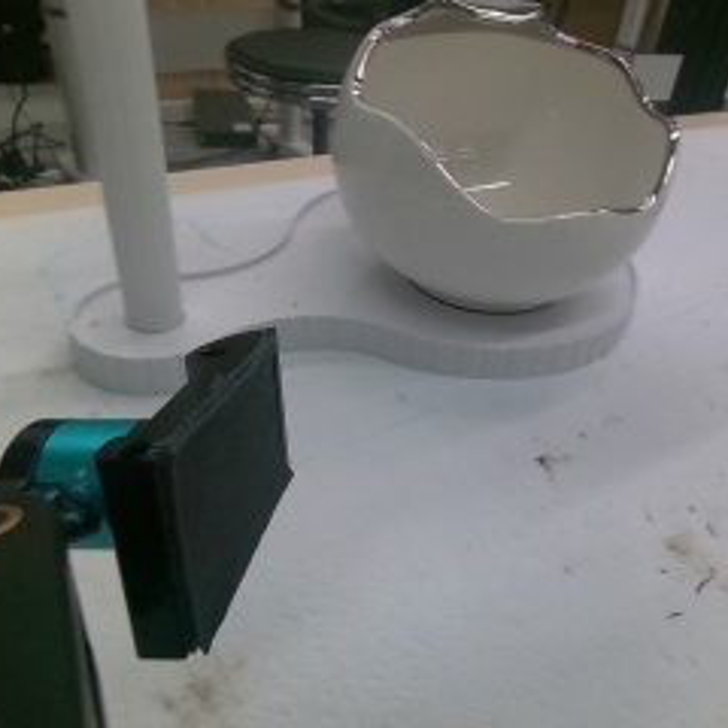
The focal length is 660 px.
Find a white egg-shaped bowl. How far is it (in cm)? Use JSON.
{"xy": [502, 144], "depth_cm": 31.0}
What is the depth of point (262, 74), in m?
1.018
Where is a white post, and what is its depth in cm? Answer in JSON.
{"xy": [107, 83], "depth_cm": 19.0}
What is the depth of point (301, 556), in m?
0.188
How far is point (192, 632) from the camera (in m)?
0.073
